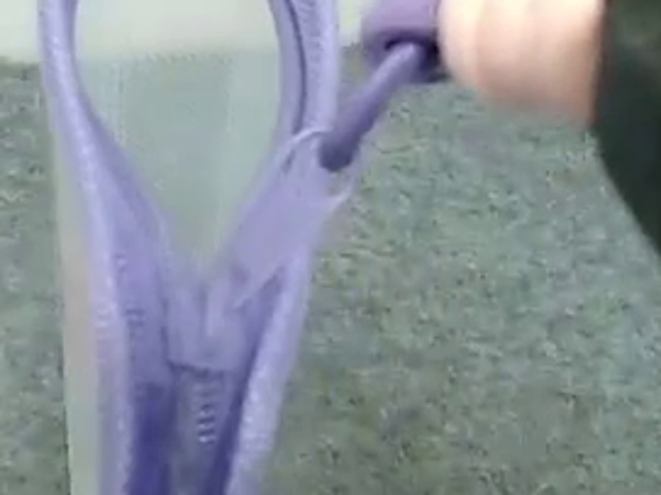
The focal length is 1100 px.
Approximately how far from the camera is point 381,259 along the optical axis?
455 millimetres

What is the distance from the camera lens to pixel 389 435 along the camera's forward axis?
39.4 cm

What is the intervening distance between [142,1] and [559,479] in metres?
0.257

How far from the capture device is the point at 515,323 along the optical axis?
45.7 centimetres

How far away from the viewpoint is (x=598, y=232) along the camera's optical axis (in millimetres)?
515

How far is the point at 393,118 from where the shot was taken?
521 millimetres

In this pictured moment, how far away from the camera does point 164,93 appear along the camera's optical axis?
18.83 inches

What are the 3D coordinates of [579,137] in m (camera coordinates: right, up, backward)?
(0.118, 0.051, -0.560)

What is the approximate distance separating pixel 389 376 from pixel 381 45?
1.036ft

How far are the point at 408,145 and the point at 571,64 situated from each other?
42.1cm

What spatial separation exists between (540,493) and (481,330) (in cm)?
7.4

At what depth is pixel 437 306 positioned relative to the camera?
448 mm

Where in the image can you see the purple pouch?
[174, 393]

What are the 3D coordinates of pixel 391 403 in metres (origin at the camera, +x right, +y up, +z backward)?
(0.022, -0.057, -0.405)

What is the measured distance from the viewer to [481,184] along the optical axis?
51.1 cm

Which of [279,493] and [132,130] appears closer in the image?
[279,493]
